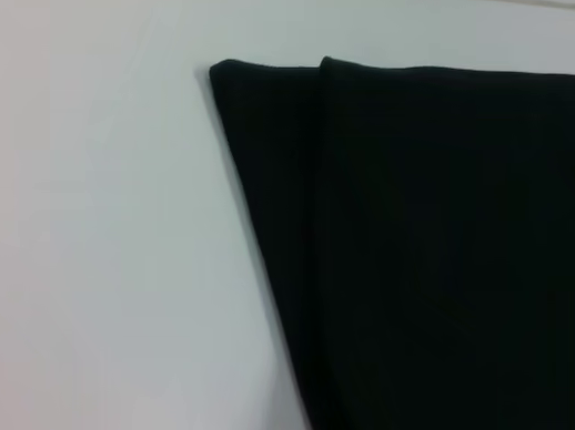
Q: How far is the spot at pixel (367, 203) from where the picture was taken, in centimetres?
A: 26.2
Q: is the black shirt at (441, 270) further away than 10 cm from cam
Write 1 for yes and 0 for no.
A: 1
Q: camera distance: the spot at pixel (285, 30) less than the spot at pixel (242, 354)? Write 1 for yes and 0 for no.
A: 0
Q: How much distance lies between the spot at pixel (271, 389) and the black shirt at (441, 270), point to point, in centimetres?
A: 8.3
Q: For the spot at pixel (452, 292) and the spot at pixel (271, 389), which is farther from the camera?
A: spot at pixel (452, 292)
Q: Find the real distance, not the image one, between the spot at pixel (367, 203) and the spot at pixel (285, 30). Report lengths in centimetres.
A: 10.4
Q: Estimate how far from the lens the spot at pixel (253, 144) is. Report lengths in centimetres.
A: 26.4
Q: depth from camera for the spot at pixel (89, 124)
Report lengths in centimetres.
A: 24.9
